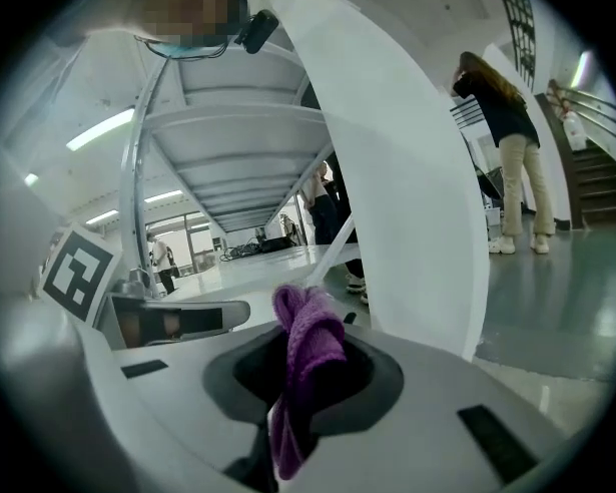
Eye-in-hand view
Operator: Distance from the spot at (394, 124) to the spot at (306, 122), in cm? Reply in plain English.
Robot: The spot at (306, 122) and the spot at (394, 124) sit about 30.7 centimeters from each other.
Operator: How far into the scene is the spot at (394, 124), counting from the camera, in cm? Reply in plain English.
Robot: From where the picture was taken, the spot at (394, 124) is about 17.0 centimeters away.
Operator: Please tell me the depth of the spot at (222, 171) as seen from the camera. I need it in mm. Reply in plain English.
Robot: Looking through the camera, the spot at (222, 171) is about 533 millimeters away.
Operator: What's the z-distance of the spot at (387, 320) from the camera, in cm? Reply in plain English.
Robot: Seen from the camera, the spot at (387, 320) lies at a depth of 28.3 centimeters.
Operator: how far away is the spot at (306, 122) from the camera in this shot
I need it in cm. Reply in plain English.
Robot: Relative to the camera, the spot at (306, 122) sits at a depth of 37.5 centimeters.
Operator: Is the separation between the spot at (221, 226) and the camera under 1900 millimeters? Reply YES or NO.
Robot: YES.
